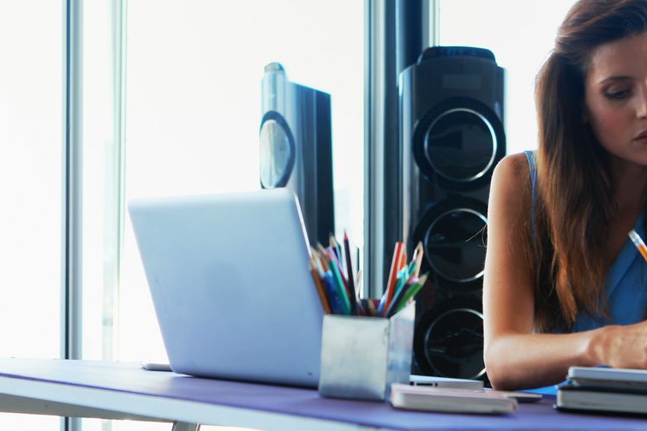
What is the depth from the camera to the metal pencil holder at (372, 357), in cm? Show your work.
Edge pixels: (412, 302), (320, 395)
Physical size across the line of sight ≈ 13.4 cm
Apparent size = √((412 − 320)² + (395 − 302)²) = 131 px
Focal length ≈ 860 px
Distance = focal length × physical size / apparent size = 860 × 13.4 / 131 = 88.0 cm
